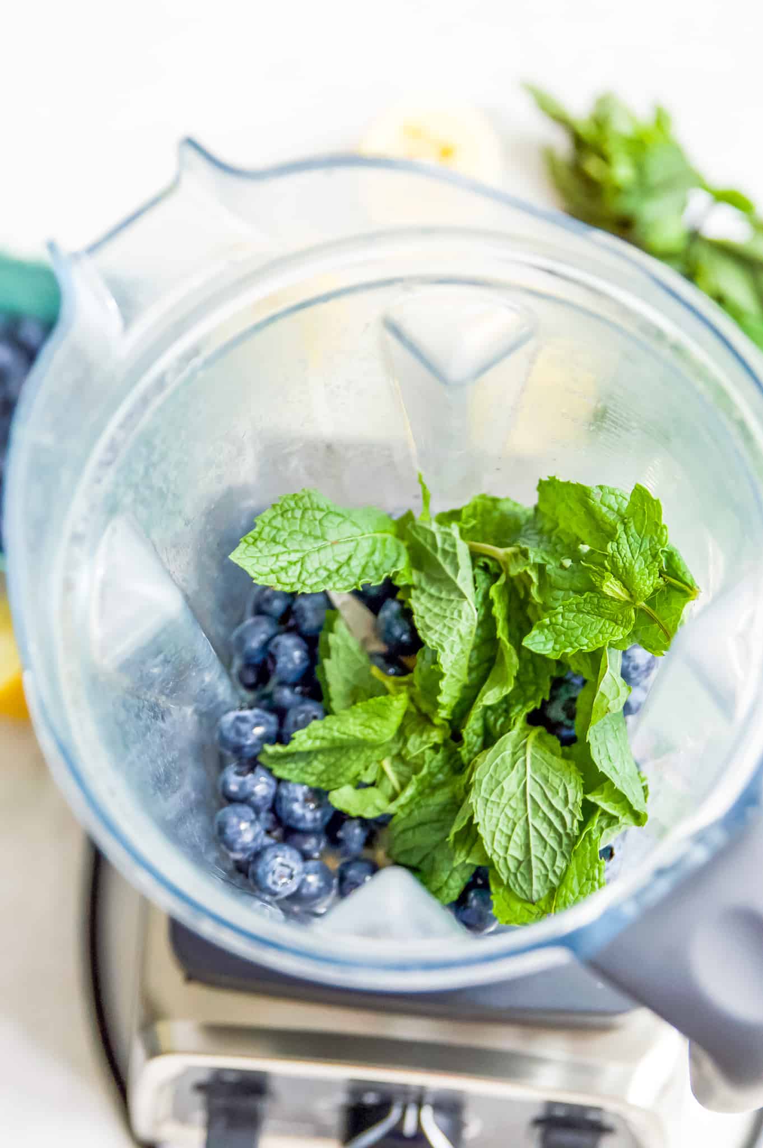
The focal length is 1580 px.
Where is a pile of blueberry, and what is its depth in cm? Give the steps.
Position in the image: (297, 813)
Endpoints: (215, 830), (638, 648)
Size in pixels = sqrt((638 - 215)^2 + (830 - 648)^2) = 460 px
Actual size ≈ 12.5 cm
Distance from the camera = focal length * actual size / size in pixels = 1580 * 12.5 / 460 = 42.9 cm
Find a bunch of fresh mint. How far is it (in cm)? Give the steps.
Position in the image: (483, 677)
Endpoints: (459, 509), (517, 922)
Size in pixels = sqrt((517 - 459)^2 + (922 - 509)^2) = 417 px
Actual size ≈ 10.7 cm
Distance from the camera = focal length * actual size / size in pixels = 1580 * 10.7 / 417 = 40.5 cm
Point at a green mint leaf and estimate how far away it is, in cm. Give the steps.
Position in the image: (443, 603)
Endpoints: (434, 522), (450, 713)
Size in pixels = sqrt((450 - 434)^2 + (713 - 522)^2) = 192 px
Actual size ≈ 4.9 cm
Distance from the camera = focal length * actual size / size in pixels = 1580 * 4.9 / 192 = 40.3 cm
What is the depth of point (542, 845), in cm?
38.8
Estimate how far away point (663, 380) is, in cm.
40.0
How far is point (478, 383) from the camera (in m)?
0.440
